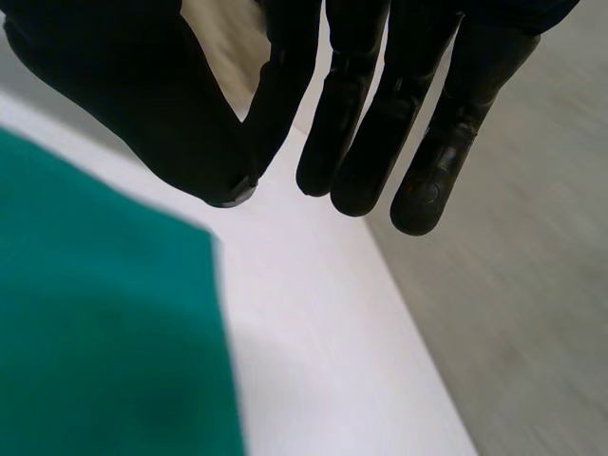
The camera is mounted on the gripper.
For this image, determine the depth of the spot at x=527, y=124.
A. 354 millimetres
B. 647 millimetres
B
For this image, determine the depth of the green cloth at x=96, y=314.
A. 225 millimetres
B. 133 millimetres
A
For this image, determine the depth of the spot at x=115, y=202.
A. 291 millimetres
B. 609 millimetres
A
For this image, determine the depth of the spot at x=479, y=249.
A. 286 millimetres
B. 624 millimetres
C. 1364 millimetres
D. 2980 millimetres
B
